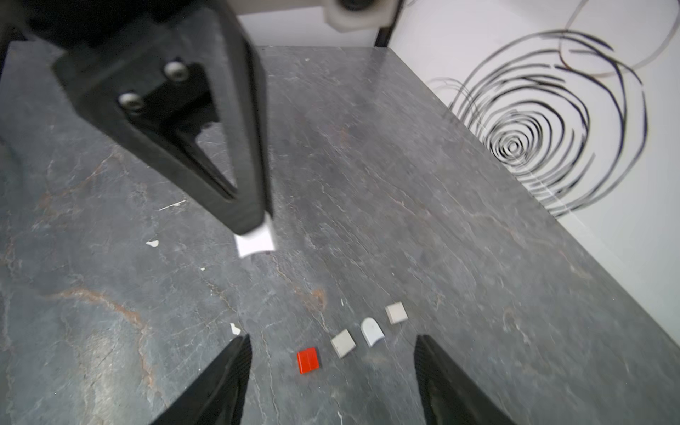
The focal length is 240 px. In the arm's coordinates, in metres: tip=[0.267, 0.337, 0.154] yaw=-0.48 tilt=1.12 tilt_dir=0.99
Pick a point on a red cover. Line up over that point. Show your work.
Red cover: pixel (307, 360)
Spot straight below the gripper: (301, 377)
Gap right in the image: about 0.004 m
Gap up in the image: about 0.011 m
Image right, in the arm's axes = (cos(yaw), sin(yaw)) = (cos(-0.48), sin(-0.48)) = (0.887, -0.462)
Image up, in the arm's axes = (-sin(yaw), cos(yaw)) = (0.462, 0.887)
Move = gap right * image right + gap up * image up = 0.004 * (0.887, -0.462) + 0.011 * (0.462, 0.887) = (0.009, 0.008) m
Target = tip + move = (0.267, 0.337) + (0.009, 0.008) = (0.276, 0.345) m
Distance to move = sqrt(0.009^2 + 0.008^2) = 0.012 m
Lined up before the move (within 0.02 m)? 0.012 < 0.02, so yes
